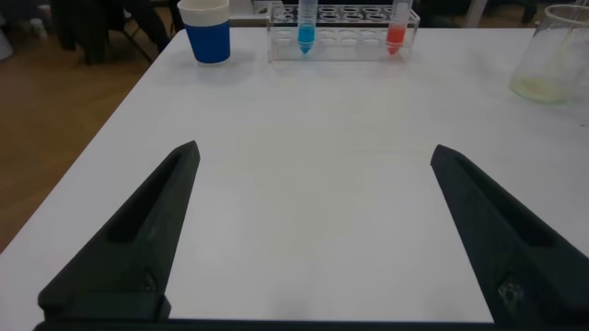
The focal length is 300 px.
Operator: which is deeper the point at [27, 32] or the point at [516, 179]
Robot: the point at [27, 32]
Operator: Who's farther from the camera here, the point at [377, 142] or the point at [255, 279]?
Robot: the point at [377, 142]
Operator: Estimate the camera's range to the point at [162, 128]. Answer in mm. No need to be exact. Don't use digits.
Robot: three hundred sixty-six millimetres
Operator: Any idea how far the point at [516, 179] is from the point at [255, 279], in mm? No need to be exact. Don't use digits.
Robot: two hundred eighty-one millimetres
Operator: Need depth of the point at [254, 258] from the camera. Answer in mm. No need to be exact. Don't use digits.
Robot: two hundred forty-one millimetres
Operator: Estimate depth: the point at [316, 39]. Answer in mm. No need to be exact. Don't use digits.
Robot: five hundred thirty-nine millimetres
